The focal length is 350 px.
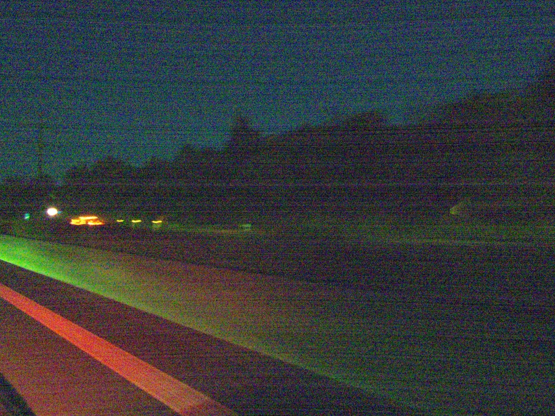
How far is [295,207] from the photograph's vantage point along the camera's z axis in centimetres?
3324

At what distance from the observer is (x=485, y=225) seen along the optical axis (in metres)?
22.1

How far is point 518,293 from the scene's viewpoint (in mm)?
2614

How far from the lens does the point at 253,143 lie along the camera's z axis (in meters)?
45.3

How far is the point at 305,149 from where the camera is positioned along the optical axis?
125 ft

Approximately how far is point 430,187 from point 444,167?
6.14ft

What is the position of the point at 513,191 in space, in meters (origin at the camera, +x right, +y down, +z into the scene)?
(13.60, -0.92, 20.27)

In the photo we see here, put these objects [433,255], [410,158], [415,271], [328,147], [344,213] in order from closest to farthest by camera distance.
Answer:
[415,271] < [433,255] < [410,158] < [344,213] < [328,147]

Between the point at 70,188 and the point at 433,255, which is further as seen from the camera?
the point at 70,188

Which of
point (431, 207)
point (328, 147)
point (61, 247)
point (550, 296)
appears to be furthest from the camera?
point (328, 147)

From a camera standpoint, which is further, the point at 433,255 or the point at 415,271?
the point at 433,255

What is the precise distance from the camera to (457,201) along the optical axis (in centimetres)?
2534

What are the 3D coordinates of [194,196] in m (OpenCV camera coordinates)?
(-11.02, -1.57, 45.50)

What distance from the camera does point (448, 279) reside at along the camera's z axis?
9.91 ft

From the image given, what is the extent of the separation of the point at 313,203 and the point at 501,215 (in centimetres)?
1523

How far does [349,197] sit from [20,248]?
24738 mm

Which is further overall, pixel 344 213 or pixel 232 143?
pixel 232 143

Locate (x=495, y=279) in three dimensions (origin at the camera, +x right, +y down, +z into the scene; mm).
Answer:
(1726, 550, 2787)

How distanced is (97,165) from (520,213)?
7156 cm

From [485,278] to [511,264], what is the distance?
24cm

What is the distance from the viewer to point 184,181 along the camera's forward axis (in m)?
51.7

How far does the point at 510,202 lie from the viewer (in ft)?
63.8

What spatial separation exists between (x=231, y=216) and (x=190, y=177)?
61.5ft
